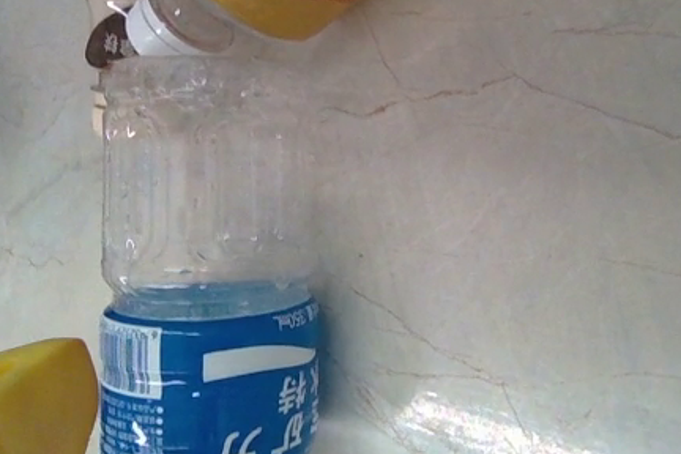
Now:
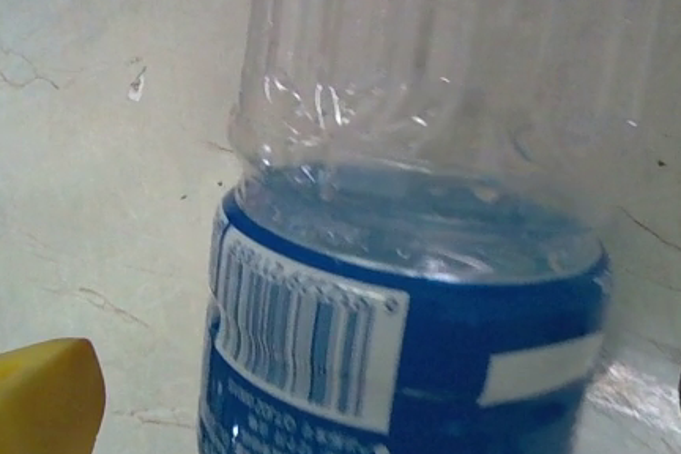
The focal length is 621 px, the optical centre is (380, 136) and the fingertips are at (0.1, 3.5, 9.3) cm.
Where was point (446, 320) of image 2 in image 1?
[180, 338]
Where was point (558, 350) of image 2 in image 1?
[250, 352]
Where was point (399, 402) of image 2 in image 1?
[164, 383]
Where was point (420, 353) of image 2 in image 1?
[169, 356]
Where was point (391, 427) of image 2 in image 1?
[162, 396]
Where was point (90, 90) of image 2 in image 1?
[81, 263]
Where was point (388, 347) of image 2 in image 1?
[154, 355]
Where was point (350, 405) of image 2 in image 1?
[145, 388]
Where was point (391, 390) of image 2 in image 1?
[159, 376]
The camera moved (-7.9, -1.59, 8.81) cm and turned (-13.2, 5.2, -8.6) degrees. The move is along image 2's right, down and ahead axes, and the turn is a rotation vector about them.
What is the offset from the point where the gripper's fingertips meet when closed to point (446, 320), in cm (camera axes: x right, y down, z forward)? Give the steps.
Same point in image 1: (180, 338)
Lens distortion: small
Without the rotation = (180, 338) rotated by (13.2, -5.2, 8.6) degrees = (108, 157)
Parallax in x = 108 - 446 = -338 px
Pixels from centre = 108 - 380 = -272 px
Depth = (focal length × move right - pixels from centre × move ahead) / parallax = (621 × (-7.9) - (-272) × 8.81) / (-338) = (-4905.9 - (-2396.32)) / (-338) = -2509.58 / (-338) = 7.4 cm
Right of the camera = (x - centre x) × depth / focal length = (446 - 380) × 7.4 / 621 = 0.8 cm
Down from the camera = (y - centre y) × depth / focal length = (320 - 136) × 7.4 / 621 = 2.2 cm
From the fingertips = (right, down, depth) - fingertips = (0.8, 2.2, 7.4) - (0.1, 3.5, 9.3) = (0.7, -1.3, -1.9) cm
Is that point where the fingertips would close? no
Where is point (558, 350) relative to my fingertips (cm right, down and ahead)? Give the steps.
Same point in image 1: (250, 352)
Lens distortion: small
Without the rotation = (250, 352) rotated by (13.2, -5.2, 8.6) degrees = (178, 180)
Parallax in x = 178 - 558 = -380 px
Pixels from centre = 178 - 380 = -202 px
Depth = (focal length × move right - pixels from centre × move ahead) / parallax = (621 × (-7.9) - (-202) × 8.81) / (-380) = (-4905.9 - (-1779.62)) / (-380) = -3126.28 / (-380) = 8.2 cm
Right of the camera = (x - centre x) × depth / focal length = (558 - 380) × 8.2 / 621 = 2.4 cm
Down from the camera = (y - centre y) × depth / focal length = (350 - 136) × 8.2 / 621 = 2.8 cm
From the fingertips = (right, down, depth) - fingertips = (2.4, 2.8, 8.2) - (0.1, 3.5, 9.3) = (2.3, -0.7, -1.1) cm
Is that point where the fingertips would close? maybe
